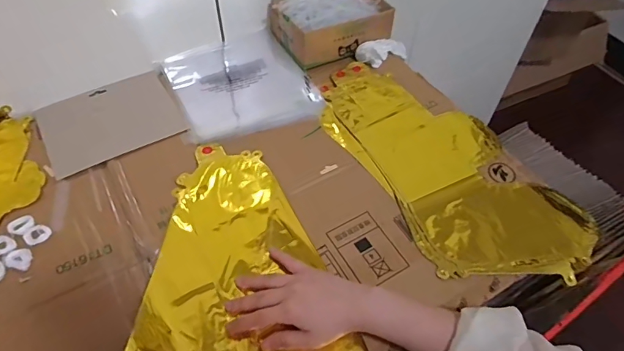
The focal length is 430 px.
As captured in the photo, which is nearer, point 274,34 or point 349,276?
point 349,276

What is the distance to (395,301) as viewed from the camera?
17.62 inches

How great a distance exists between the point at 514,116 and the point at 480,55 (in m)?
0.676

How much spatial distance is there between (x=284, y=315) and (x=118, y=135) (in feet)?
1.269

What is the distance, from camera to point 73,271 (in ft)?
1.672

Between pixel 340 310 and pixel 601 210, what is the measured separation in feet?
2.522

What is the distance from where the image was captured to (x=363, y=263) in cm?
52.8

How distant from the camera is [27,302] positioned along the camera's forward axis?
48.2 cm

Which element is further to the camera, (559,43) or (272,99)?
(559,43)

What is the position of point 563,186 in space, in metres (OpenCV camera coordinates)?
(0.570, 0.024, 0.974)

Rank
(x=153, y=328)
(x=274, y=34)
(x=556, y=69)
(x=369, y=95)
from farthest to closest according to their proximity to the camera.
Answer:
(x=556, y=69) → (x=274, y=34) → (x=369, y=95) → (x=153, y=328)

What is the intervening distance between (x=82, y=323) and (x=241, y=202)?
0.225 m

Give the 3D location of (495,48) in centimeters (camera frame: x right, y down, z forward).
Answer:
(65.2, -45.2, 152.3)

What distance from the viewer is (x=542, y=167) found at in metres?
1.005

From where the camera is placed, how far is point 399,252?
0.537 meters

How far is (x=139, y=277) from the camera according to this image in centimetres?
51.1

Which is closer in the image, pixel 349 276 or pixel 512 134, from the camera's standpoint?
pixel 349 276

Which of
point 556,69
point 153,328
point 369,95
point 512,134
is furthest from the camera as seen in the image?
point 556,69

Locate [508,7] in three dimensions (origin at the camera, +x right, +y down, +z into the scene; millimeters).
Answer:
(631, -538, 1377)

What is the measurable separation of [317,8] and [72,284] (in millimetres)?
561

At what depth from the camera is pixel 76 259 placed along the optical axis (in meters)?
0.518

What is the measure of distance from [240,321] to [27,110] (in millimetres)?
487

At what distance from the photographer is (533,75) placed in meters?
1.939
